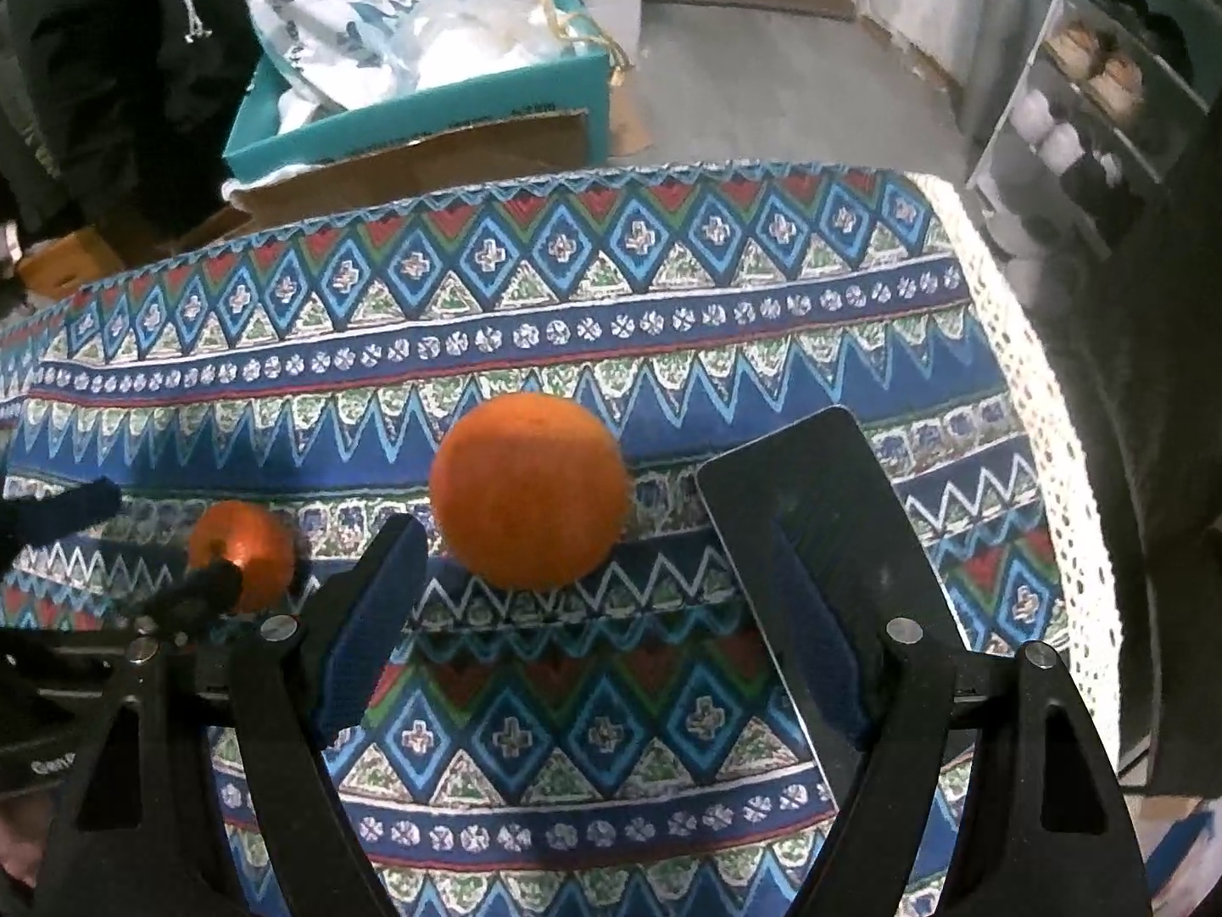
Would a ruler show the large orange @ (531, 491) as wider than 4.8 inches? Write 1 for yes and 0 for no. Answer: 0
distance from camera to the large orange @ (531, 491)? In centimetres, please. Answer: 15.2 centimetres
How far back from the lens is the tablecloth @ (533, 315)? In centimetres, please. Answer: 23.3 centimetres
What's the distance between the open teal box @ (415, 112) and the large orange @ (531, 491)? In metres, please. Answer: 0.360 metres
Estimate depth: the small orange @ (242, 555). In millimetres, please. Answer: 153 millimetres
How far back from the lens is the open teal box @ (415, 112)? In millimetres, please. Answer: 369 millimetres
